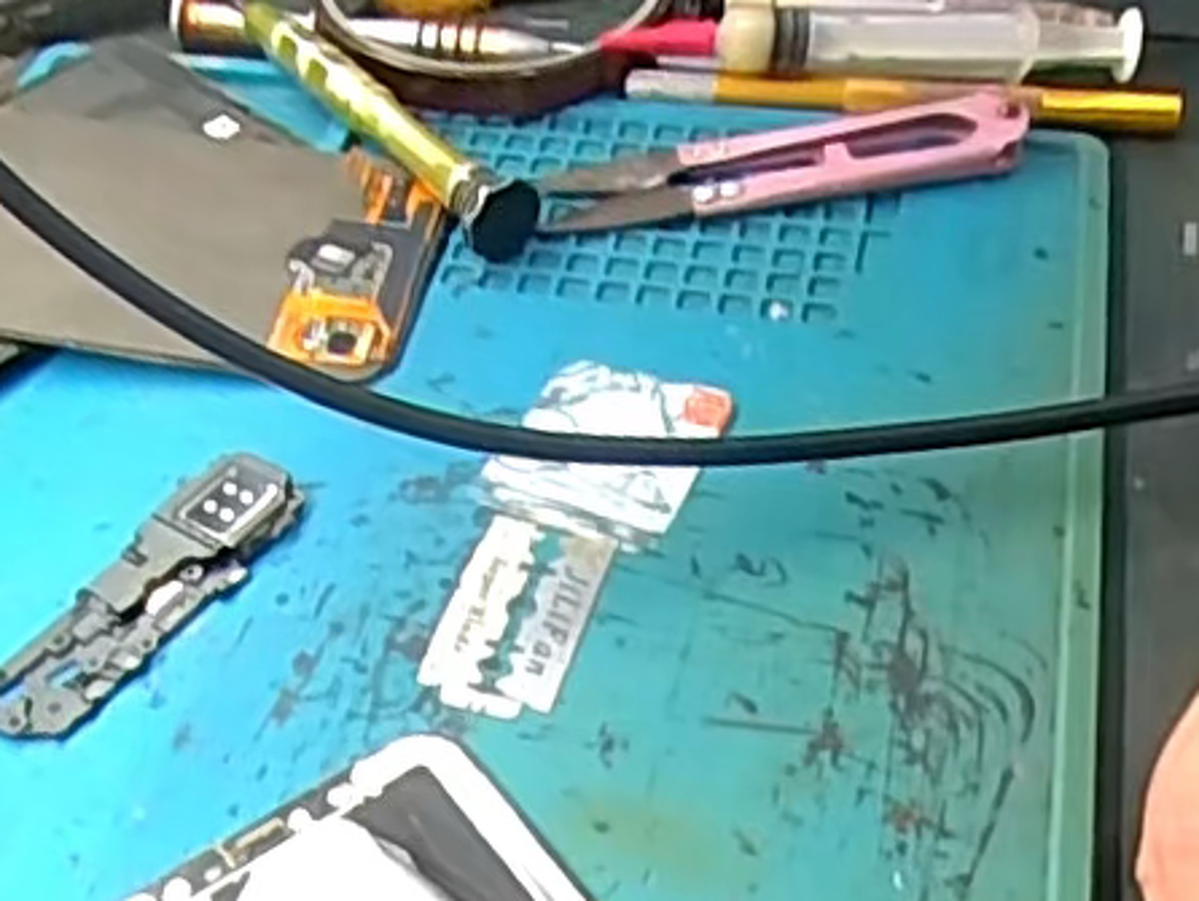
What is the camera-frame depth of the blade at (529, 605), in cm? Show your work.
Opposite edges: (548, 525), (473, 714)
True span parallel to the image plane ≈ 3.3 cm
Apparent span = √((548 - 473)² + (714 - 525)²) = 203 px
Focal length ≈ 1500 px
Depth = focal length × true span / apparent span = 1500 × 3.3 / 203 = 24.4 cm
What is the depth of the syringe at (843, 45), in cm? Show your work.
Opposite edges: (608, 36), (1145, 42)
True span parallel to the image plane ≈ 11.6 cm
Apparent span = √((1145 - 608)² + (42 - 36)²) = 537 px
Depth = focal length × true span / apparent span = 1500 × 11.6 / 537 = 32.4 cm
